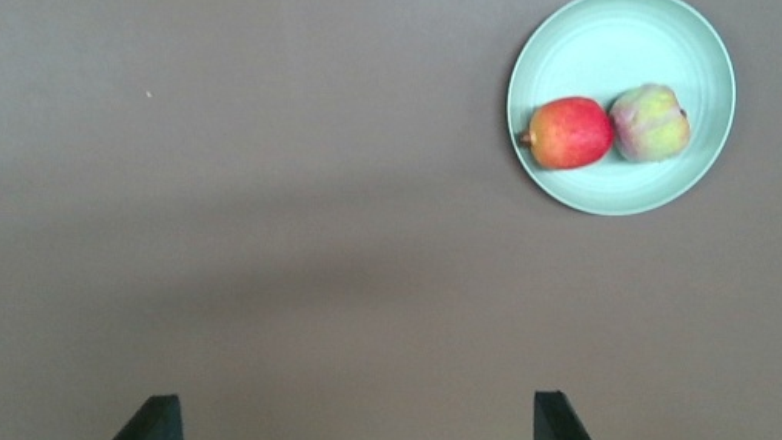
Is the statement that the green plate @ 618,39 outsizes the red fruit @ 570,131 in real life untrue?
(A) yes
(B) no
(B)
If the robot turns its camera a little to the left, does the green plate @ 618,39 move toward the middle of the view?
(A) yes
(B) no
(B)
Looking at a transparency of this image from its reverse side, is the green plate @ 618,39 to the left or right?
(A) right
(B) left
(B)
